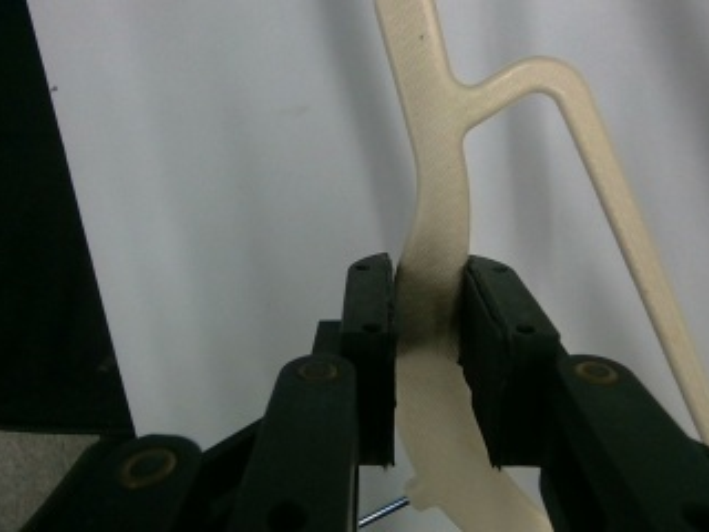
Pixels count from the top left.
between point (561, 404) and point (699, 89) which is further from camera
point (699, 89)
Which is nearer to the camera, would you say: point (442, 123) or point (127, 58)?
point (442, 123)
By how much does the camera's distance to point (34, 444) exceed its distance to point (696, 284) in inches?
30.9 inches
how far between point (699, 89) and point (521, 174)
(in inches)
2.0 inches
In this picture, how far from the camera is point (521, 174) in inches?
5.3 inches
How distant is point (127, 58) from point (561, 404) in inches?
5.6 inches
